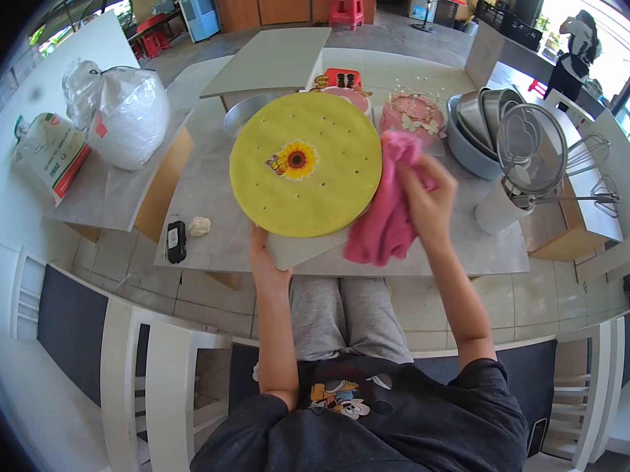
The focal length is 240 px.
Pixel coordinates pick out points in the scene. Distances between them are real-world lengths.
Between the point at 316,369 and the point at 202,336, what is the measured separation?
25.4 cm

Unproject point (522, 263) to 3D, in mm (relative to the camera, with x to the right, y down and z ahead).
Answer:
(558, 71, 473)

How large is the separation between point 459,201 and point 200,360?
1058 mm

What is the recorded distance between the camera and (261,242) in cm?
33.8

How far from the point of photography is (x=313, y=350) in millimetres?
463

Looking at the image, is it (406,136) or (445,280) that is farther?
(445,280)

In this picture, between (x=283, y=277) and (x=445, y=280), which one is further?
(x=283, y=277)

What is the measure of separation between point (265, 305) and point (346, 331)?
27.5cm

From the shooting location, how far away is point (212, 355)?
0.84 m

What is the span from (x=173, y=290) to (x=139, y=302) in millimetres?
234

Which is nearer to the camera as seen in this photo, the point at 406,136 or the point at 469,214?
the point at 406,136

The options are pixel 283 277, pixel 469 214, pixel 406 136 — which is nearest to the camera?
pixel 406 136

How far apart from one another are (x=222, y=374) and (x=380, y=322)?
76.3cm

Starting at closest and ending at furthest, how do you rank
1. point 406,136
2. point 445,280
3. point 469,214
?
1. point 406,136
2. point 445,280
3. point 469,214

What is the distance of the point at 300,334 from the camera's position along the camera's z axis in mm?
483

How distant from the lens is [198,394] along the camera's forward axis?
29.91 inches

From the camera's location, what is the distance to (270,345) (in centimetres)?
33.7

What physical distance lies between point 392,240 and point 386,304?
26.0 cm

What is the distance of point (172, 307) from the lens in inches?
37.48

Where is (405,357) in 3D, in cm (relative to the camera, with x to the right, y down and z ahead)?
(19.9, 27.2, 46.4)

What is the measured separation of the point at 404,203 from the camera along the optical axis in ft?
0.87

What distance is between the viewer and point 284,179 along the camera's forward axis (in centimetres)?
26.7

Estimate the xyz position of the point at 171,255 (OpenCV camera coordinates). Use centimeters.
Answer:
(-34.8, 4.3, 51.2)
